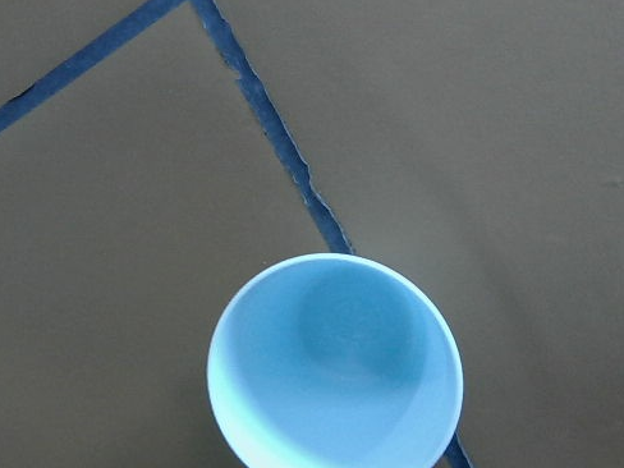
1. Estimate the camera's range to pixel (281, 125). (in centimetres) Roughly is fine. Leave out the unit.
26
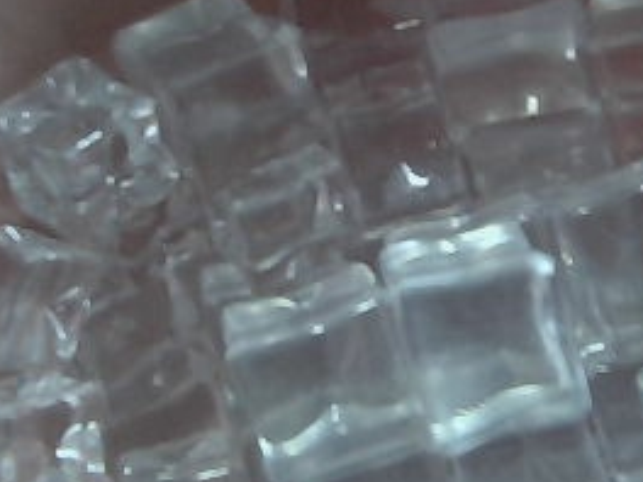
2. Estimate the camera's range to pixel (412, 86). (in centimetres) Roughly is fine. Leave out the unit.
17
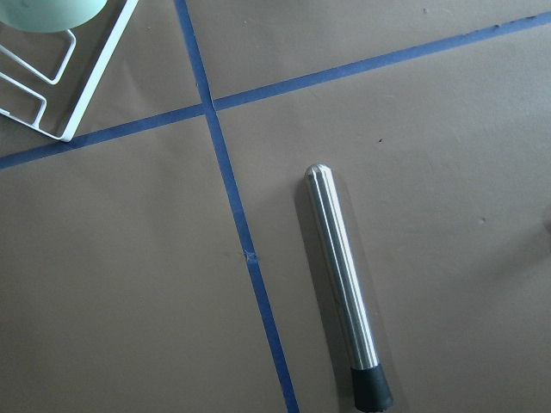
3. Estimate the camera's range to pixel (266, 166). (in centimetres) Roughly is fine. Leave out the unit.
34
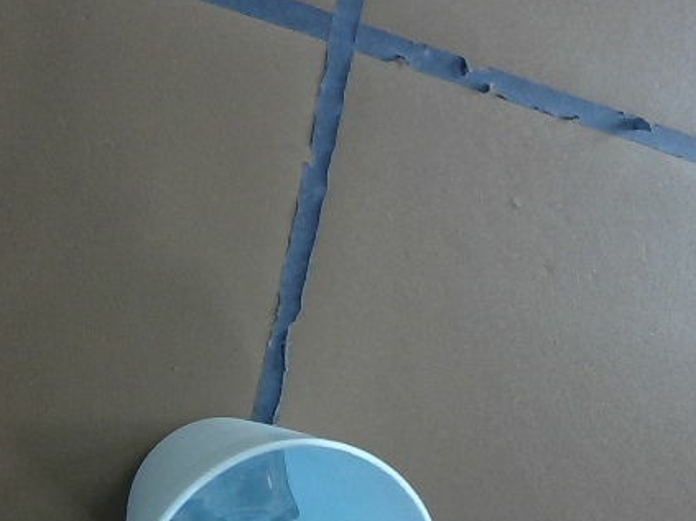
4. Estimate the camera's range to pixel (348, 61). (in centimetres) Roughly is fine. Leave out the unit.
27
